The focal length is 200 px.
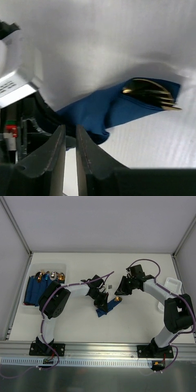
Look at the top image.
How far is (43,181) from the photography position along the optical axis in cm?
6.1

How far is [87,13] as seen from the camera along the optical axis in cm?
19.7

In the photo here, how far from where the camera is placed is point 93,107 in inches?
9.04

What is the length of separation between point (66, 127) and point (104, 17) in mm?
126

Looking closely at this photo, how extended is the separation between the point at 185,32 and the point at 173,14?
0.054 ft

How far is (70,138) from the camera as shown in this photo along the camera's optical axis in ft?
0.807

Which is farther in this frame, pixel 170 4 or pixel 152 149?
pixel 152 149

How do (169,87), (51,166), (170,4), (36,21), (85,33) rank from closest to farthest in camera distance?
1. (51,166)
2. (170,4)
3. (169,87)
4. (85,33)
5. (36,21)

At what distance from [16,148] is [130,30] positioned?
0.501 ft

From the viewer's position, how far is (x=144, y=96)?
192 millimetres

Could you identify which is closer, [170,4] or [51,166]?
[51,166]

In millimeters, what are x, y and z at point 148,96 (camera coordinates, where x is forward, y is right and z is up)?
(191, 45, 2)

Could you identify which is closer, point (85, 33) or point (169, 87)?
point (169, 87)

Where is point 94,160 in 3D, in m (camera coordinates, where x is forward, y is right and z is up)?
(0.083, -0.002, -0.026)

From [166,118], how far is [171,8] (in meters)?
0.097

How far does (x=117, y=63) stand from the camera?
8.04 inches

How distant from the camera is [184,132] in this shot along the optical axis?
0.654 ft

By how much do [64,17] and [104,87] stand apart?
0.086 metres

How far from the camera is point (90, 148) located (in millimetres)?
98

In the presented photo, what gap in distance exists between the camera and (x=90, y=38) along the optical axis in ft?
0.680

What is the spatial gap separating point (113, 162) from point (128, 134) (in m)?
0.158

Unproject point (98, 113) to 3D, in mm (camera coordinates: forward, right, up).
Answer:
(226, 0, -17)

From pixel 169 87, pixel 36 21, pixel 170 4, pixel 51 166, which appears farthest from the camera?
pixel 36 21
